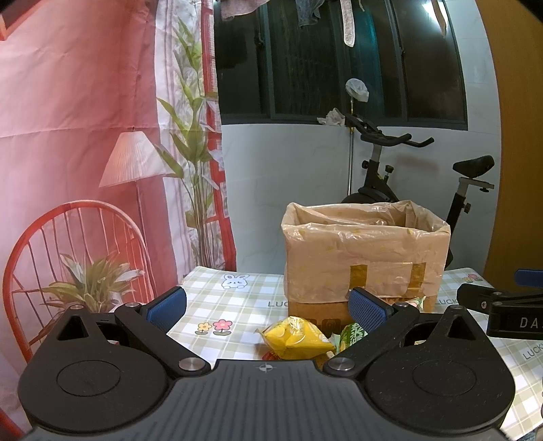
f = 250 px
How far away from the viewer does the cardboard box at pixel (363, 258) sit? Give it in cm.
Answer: 38.4 centimeters or so.
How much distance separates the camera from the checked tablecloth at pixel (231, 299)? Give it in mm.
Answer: Maybe 614 millimeters.
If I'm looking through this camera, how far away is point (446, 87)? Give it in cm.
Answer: Estimated at 111.2 centimeters.
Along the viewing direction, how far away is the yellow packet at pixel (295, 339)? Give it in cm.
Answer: Approximately 35.7 centimeters.
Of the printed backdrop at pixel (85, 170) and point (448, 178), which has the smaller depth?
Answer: The printed backdrop at pixel (85, 170) is closer to the camera.
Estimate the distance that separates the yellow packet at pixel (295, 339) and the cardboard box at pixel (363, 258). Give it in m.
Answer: Looks like 0.166 meters.
